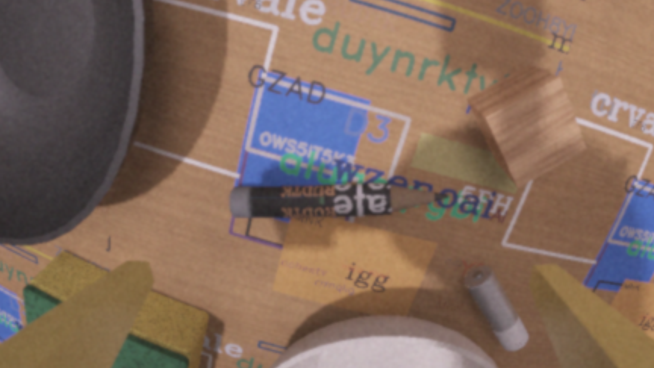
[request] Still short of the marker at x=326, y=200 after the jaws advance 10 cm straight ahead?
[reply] No
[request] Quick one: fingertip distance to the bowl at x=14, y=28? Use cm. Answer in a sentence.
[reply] The fingertips are 18.5 cm from the bowl at x=14, y=28.
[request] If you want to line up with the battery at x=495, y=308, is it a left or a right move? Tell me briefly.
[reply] Right, no doubt.
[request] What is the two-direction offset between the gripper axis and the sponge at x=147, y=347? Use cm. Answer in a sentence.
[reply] Move the gripper 8.9 cm to the left and 7.4 cm down.
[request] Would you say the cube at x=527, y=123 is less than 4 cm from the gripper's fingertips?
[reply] No
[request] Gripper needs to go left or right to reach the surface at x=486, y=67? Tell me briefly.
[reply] From what I can see, right.
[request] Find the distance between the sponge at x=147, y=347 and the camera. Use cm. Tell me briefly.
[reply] Close to 16.4 cm.
